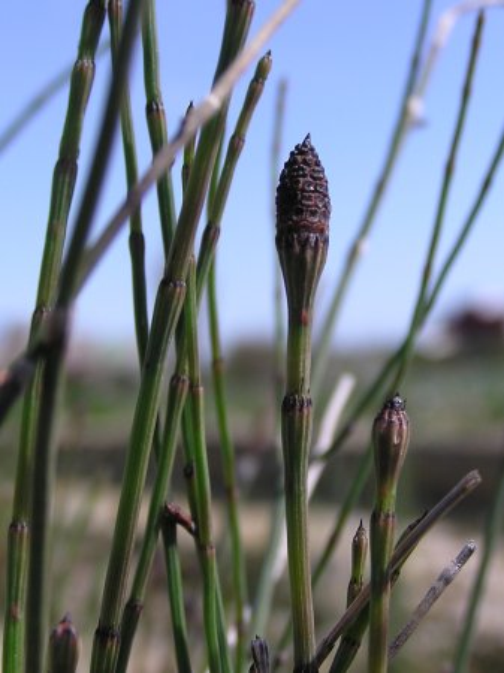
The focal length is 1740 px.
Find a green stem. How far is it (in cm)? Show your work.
Location: (229, 479)
Opposite edges: (214, 263), (241, 667)
Apparent span = sqrt((241 - 214)**2 + (667 - 263)**2) = 405 px
Real span ~ 6.1 cm
Distance from the camera = focal length * real span / apparent span = 1740 * 6.1 / 405 = 26.2 cm
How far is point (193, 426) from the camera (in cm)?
21.7
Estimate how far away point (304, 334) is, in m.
0.187
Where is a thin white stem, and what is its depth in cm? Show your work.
Location: (317, 452)
Opposite edges: (275, 581), (349, 374)
Apparent span = sqrt((349 - 275)**2 + (581 - 374)**2) = 220 px
Real span ~ 4.1 cm
Distance from the camera = focal length * real span / apparent span = 1740 * 4.1 / 220 = 32.4 cm
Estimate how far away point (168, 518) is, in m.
0.217
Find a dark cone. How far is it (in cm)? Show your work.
Location: (302, 226)
Opposite edges: (301, 319), (308, 135)
Apparent span = sqrt((308 - 301)**2 + (319 - 135)**2) = 184 px
Real span ~ 1.9 cm
Distance from the camera = focal length * real span / apparent span = 1740 * 1.9 / 184 = 18.0 cm
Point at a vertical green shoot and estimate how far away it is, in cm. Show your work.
Location: (295, 406)
Opposite edges: (299, 670), (308, 136)
Apparent span = sqrt((308 - 299)**2 + (670 - 136)**2) = 534 px
Real span ~ 5.7 cm
Distance from the camera = focal length * real span / apparent span = 1740 * 5.7 / 534 = 18.6 cm
